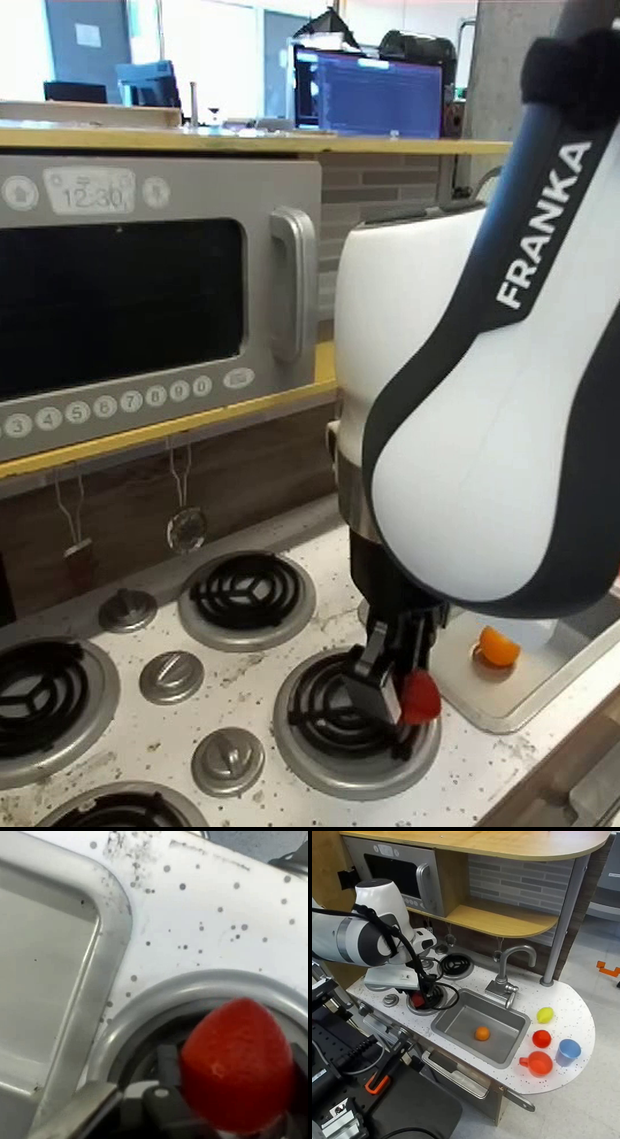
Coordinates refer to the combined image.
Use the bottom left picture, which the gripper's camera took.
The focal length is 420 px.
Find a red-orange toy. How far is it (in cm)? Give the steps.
Position in the image: (237, 1066)
Opposite edges: (188, 1036), (291, 1101)
Size in pixels = √((291 − 188)² + (1101 − 1036)²) = 122 px
True size ≈ 4.5 cm
Depth = focal length × true size ÷ size in pixels = 420 × 4.5 ÷ 122 = 15.5 cm
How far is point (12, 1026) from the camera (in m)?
0.30
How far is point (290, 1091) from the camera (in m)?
0.15
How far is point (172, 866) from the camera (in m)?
0.20
